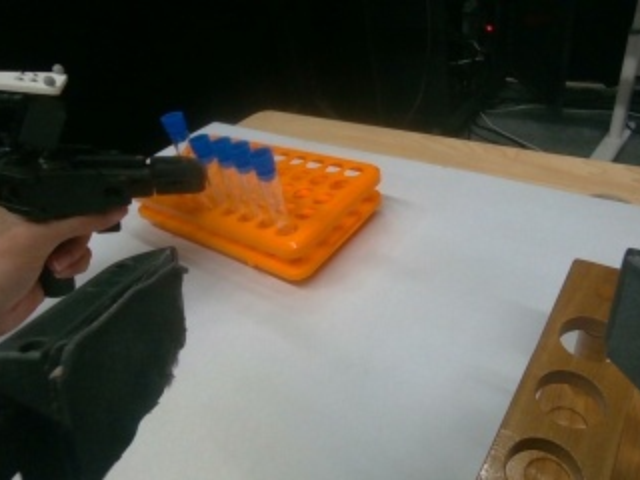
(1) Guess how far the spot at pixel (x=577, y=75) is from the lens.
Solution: That's 190.7 centimetres.
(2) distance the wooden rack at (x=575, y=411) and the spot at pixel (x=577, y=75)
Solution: Around 222.5 centimetres.
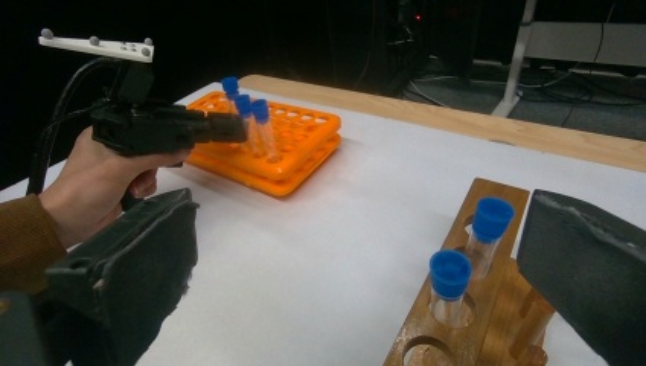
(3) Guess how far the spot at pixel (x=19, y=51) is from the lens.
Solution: That's 84.3 centimetres.
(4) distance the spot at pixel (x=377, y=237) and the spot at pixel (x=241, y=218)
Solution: Around 14.7 centimetres.
